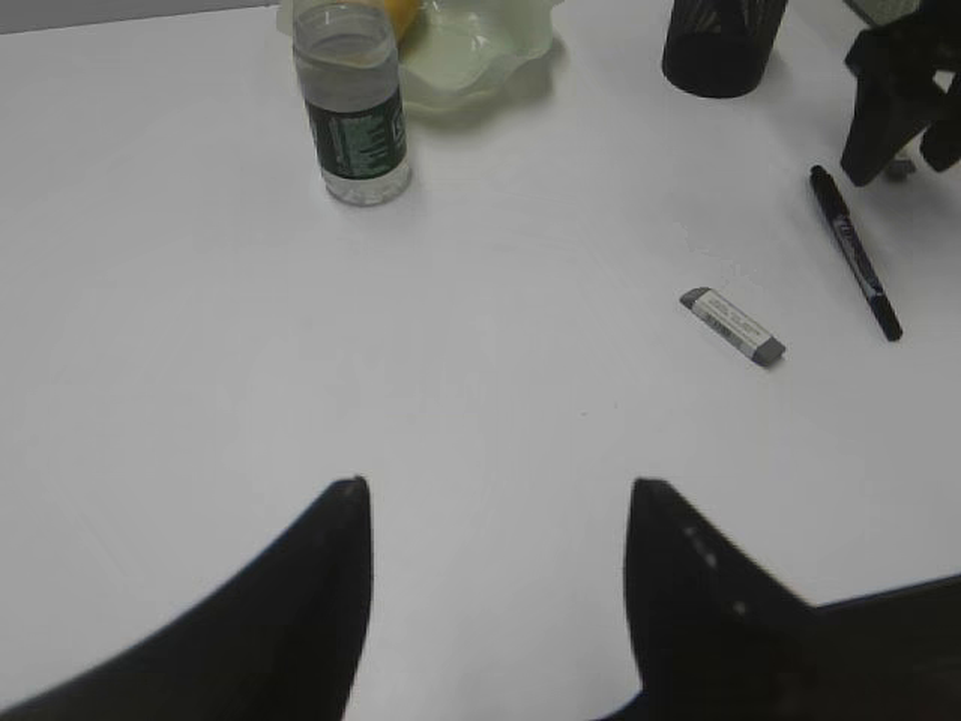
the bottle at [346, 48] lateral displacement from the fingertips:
3.1 inches left.
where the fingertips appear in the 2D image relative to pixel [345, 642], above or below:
Above.
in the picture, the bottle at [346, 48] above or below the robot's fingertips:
Above.
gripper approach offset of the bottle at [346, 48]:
13.3 inches.
